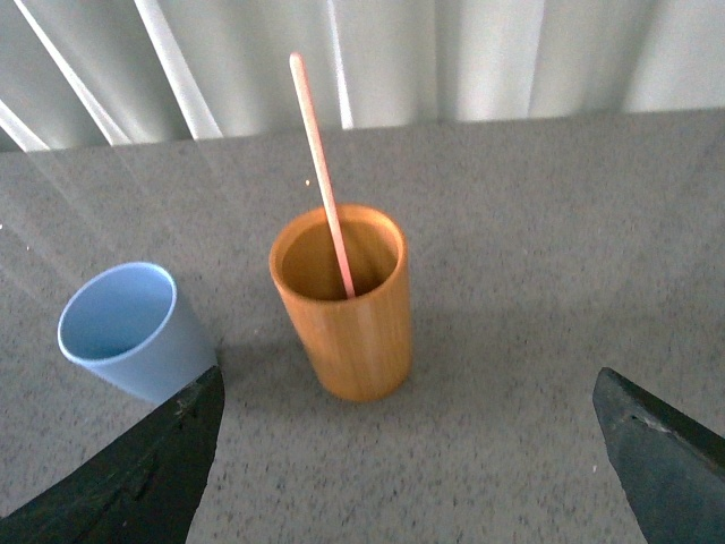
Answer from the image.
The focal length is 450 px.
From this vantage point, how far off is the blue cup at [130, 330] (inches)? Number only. 13.3
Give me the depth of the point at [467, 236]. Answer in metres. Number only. 0.427
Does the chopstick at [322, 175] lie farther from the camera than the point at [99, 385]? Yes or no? No.
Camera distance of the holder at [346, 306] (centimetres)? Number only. 23.7
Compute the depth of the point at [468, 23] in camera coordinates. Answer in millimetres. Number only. 461
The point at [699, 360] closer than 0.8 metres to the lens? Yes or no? Yes.
